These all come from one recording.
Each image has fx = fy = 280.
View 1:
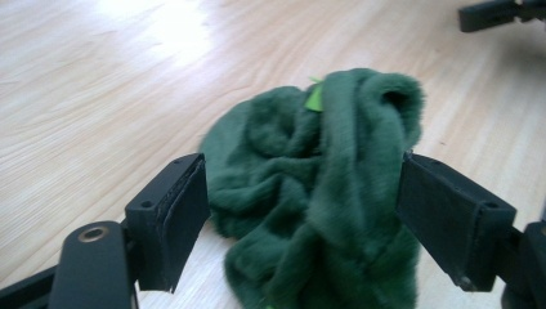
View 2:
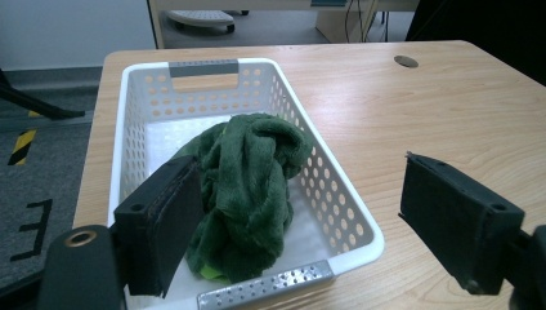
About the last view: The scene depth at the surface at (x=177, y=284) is 22.3 cm.
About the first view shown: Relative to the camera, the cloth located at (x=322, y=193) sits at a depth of 11.8 cm.
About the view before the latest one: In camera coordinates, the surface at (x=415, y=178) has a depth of 8.6 cm.
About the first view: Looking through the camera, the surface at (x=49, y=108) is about 23.6 cm away.
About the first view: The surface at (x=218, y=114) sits 24.0 cm from the camera.
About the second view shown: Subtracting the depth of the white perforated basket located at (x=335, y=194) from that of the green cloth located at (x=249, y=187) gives -3.7 cm.
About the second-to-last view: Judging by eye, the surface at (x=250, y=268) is 15.0 cm from the camera.
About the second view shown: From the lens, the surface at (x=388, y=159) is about 35.3 cm away.
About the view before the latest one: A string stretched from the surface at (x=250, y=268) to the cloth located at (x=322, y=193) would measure 6.4 cm.
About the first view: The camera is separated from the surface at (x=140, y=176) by 20.8 cm.
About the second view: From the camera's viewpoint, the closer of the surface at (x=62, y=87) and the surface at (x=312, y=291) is the surface at (x=312, y=291).
